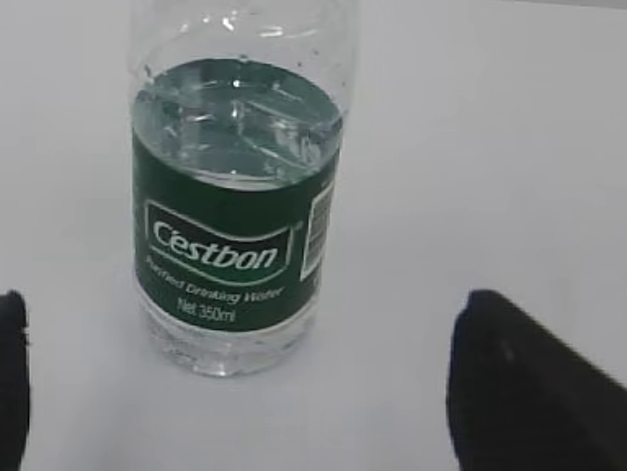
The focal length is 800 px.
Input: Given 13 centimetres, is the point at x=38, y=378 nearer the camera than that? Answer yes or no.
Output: no
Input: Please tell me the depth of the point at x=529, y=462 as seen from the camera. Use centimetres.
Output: around 9.9 centimetres
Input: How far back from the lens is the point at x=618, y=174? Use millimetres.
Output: around 347 millimetres
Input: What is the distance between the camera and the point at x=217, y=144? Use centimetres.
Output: around 19.1 centimetres
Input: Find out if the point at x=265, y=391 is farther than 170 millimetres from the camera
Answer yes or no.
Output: yes
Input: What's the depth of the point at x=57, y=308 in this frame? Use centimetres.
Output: around 26.4 centimetres
